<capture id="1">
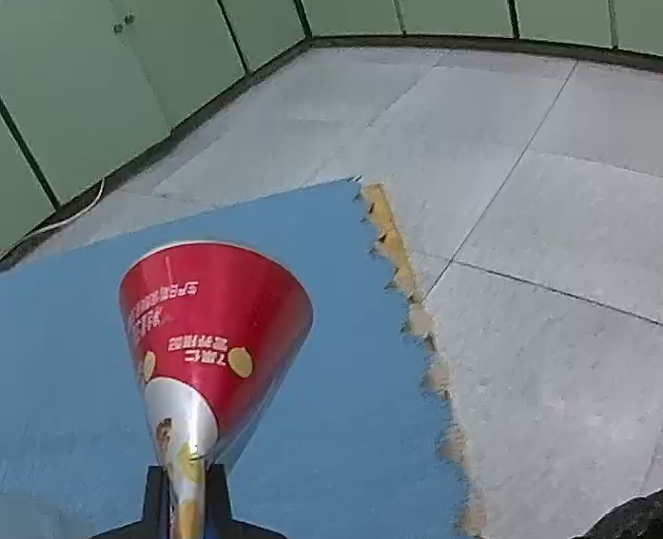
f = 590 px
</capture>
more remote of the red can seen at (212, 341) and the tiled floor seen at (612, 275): The tiled floor
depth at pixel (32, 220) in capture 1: 1560 millimetres
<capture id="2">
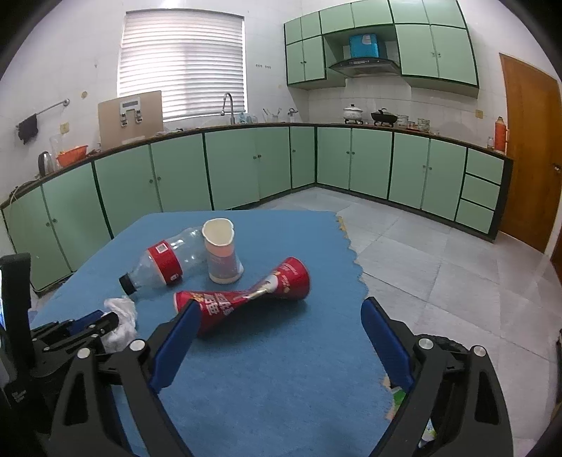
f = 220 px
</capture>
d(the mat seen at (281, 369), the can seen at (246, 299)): 74 millimetres
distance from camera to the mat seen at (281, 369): 172 millimetres
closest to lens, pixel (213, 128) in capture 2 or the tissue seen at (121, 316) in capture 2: The tissue seen at (121, 316) in capture 2
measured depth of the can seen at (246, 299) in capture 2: 189 millimetres
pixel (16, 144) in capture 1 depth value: 1466 millimetres
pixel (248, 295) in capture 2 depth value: 192 millimetres
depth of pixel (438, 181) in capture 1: 1392 millimetres
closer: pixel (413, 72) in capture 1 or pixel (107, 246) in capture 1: Pixel (107, 246) in capture 1
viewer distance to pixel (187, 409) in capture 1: 109 millimetres
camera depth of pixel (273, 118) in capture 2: 2396 millimetres
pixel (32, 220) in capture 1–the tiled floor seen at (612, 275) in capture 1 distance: 1516 millimetres
